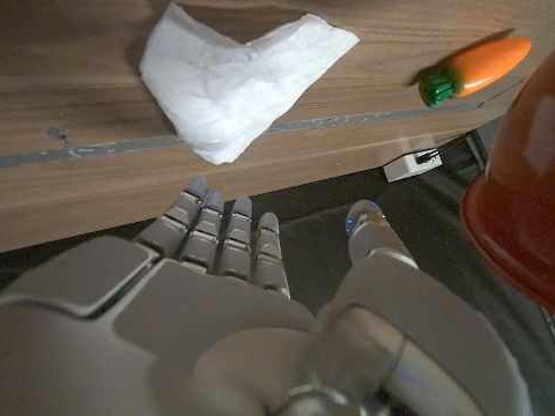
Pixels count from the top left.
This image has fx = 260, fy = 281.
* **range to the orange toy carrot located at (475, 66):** 26.8 cm.
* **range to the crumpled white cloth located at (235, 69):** 15.7 cm.
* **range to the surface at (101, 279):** 5.8 cm.
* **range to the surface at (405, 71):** 26.3 cm.
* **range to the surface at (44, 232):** 32.7 cm.
